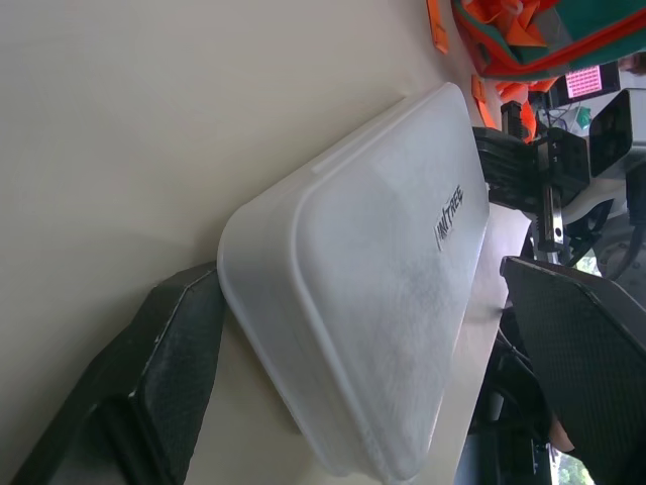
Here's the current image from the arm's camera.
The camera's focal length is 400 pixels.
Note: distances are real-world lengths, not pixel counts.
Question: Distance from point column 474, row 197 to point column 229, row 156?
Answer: Around 5.1 inches, point to point.

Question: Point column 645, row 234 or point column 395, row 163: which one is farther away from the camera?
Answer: Point column 645, row 234, it's more distant.

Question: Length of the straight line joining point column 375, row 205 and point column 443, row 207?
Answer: Around 2.1 inches, point to point.

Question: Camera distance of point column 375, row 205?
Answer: Roughly 4.0 inches from the viewpoint.

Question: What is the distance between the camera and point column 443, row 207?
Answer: Close to 5.8 inches.

